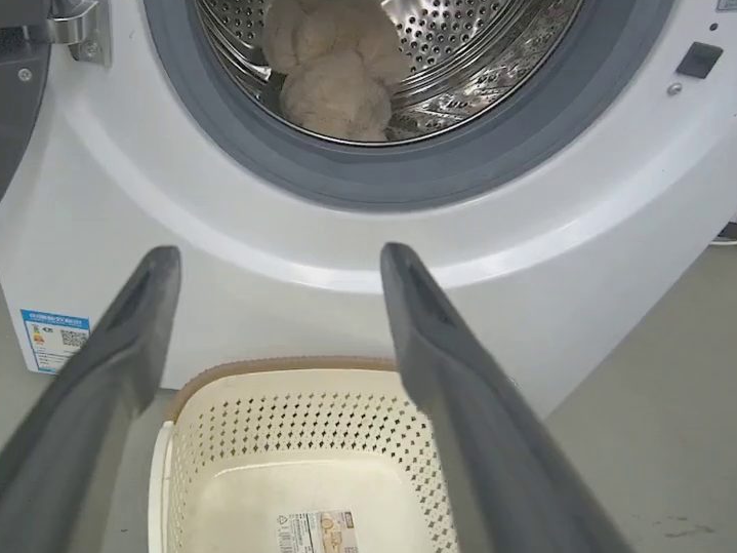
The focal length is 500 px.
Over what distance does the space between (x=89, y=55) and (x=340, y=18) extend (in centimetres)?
34.1

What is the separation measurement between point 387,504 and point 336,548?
7.5 cm

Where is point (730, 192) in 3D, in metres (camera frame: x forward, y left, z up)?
(0.414, -0.274, 0.065)

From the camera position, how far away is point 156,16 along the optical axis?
0.974ft

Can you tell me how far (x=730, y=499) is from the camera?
2.362 feet

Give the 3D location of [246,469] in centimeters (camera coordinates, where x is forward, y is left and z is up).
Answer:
(55.2, 13.7, -21.0)

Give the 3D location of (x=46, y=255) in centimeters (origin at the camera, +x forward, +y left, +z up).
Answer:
(40.7, 28.7, 1.6)

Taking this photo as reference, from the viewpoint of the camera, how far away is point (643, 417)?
781 millimetres

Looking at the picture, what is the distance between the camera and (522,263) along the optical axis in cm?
45.7

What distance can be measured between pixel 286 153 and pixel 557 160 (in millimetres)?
214

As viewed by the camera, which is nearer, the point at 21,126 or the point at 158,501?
the point at 21,126

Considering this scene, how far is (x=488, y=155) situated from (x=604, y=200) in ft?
0.336

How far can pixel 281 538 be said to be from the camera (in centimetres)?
51.8

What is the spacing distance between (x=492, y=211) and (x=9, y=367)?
1.858ft

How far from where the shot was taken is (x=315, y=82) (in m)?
0.556

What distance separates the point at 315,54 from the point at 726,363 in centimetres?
83.0

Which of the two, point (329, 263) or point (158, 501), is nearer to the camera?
point (158, 501)

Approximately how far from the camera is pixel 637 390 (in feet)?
2.673

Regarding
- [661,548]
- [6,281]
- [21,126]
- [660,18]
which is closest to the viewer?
[21,126]

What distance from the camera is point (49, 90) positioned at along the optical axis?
306mm

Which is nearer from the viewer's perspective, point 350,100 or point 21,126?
point 21,126

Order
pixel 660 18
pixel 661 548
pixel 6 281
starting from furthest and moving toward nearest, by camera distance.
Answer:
1. pixel 661 548
2. pixel 6 281
3. pixel 660 18

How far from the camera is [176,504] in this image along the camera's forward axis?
0.431m
